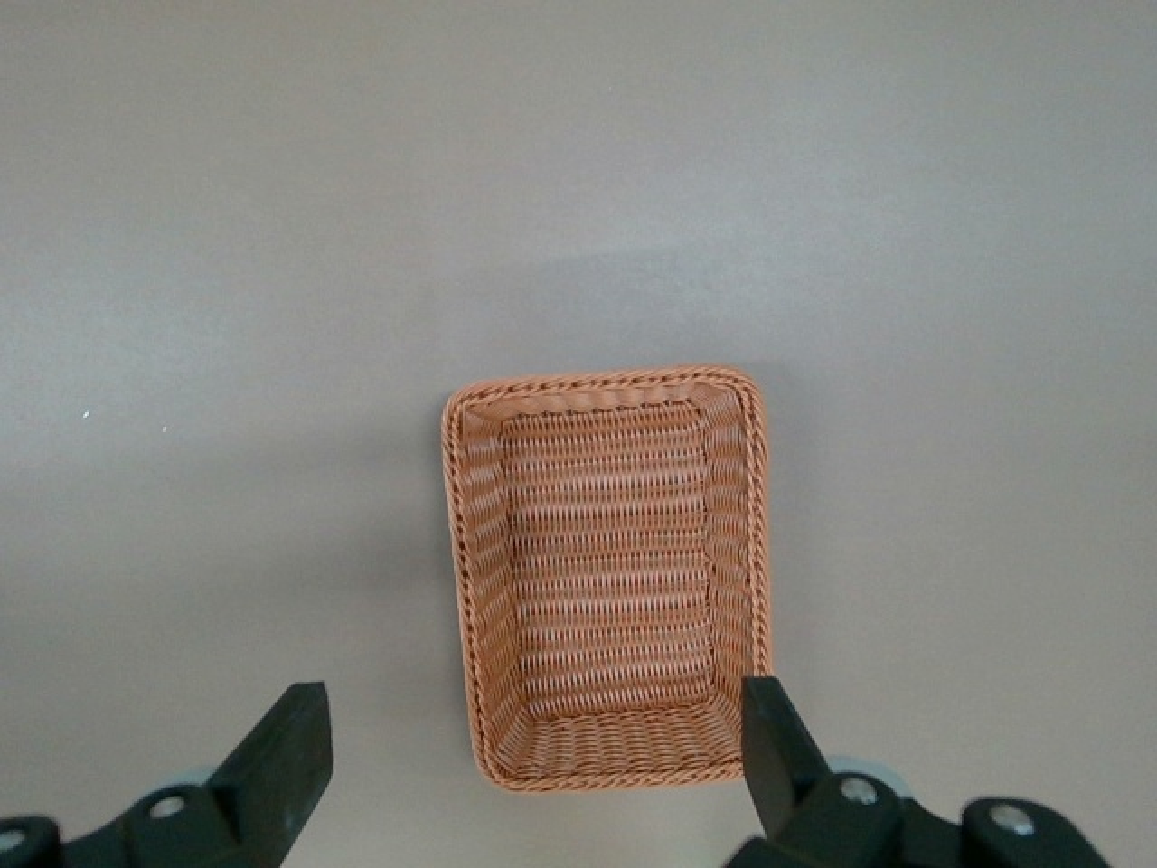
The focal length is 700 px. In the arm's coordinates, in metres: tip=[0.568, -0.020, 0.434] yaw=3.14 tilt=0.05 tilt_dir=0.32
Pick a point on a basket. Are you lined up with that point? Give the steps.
Basket: pixel (608, 492)
Where the gripper would land: (588, 441)
Gap right in the picture ≈ 0.017 m
Gap up in the picture ≈ -0.044 m
Picture right, in the arm's axes = (cos(yaw), sin(yaw)) = (cos(3.14), sin(3.14)) = (-1.000, 0.002)
Picture up, in the arm's axes = (-sin(yaw), cos(yaw)) = (-0.002, -1.000)
Move = gap right * picture right + gap up * picture up = 0.017 * (-1.000, 0.002) + (-0.044) * (-0.002, -1.000) = (-0.017, 0.044) m
New position = tip + move = (0.568, -0.020) + (-0.017, 0.044) = (0.551, 0.024) m
Length of the move = sqrt((-0.017)^2 + 0.044^2) = 0.047 m
Lined up (within 0.02 m)? 0.047 >= 0.02, so no
